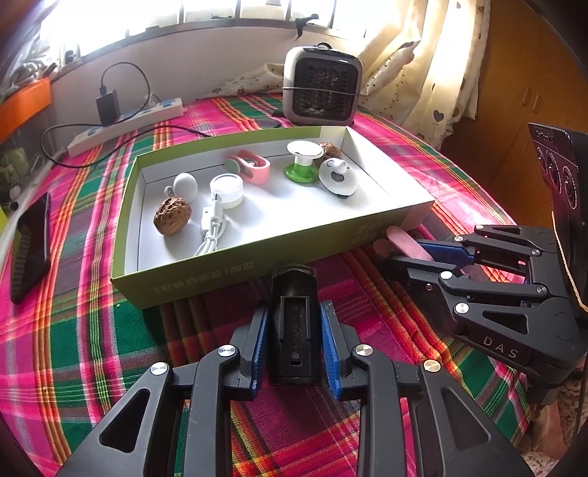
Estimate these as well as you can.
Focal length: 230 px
does the surface at 255,254 exceed 7 inches in distance from the camera
Reply YES or NO.
Answer:
NO
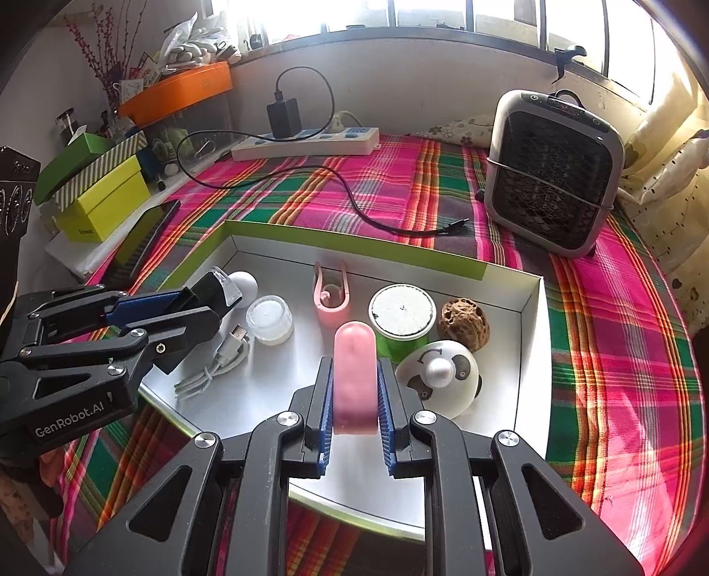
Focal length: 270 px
does the surface at 273,162 exceed 8.6 inches in distance from the camera
Reply YES or NO.
Answer:
YES
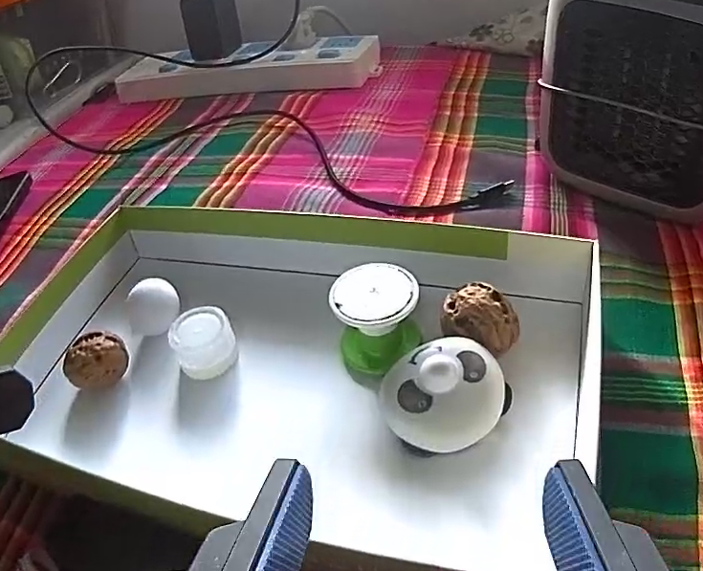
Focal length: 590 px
does the surface at 1,482 exceed 3.4 inches in distance from the camera
Reply YES or NO.
Answer:
YES
